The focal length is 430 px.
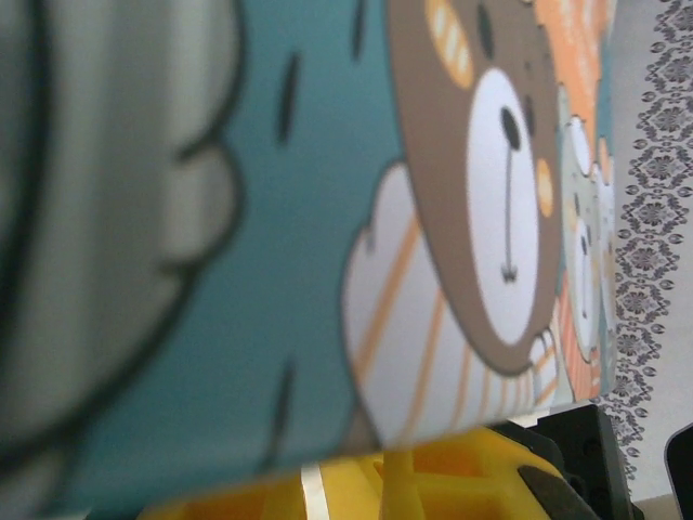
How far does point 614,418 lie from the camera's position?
0.593 m

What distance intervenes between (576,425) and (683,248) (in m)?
0.527

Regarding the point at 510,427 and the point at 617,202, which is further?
the point at 617,202

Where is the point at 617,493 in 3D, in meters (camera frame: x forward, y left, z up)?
(0.133, -0.088, -0.073)

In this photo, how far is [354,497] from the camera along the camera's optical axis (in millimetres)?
110

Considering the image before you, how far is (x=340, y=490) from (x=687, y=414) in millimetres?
636

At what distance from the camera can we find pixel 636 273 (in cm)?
56.7

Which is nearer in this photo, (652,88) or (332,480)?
(332,480)

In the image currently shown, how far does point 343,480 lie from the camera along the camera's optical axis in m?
0.113

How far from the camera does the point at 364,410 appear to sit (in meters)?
0.067

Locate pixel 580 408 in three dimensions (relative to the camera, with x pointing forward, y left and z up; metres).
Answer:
(0.154, -0.088, -0.053)

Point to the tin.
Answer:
[272,217]

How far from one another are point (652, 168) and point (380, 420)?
644 millimetres

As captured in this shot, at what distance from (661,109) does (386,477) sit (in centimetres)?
66.7

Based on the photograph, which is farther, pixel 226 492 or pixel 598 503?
pixel 598 503

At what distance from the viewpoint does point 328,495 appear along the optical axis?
0.117m

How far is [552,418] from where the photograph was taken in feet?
0.518

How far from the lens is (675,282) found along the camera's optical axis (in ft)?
1.781
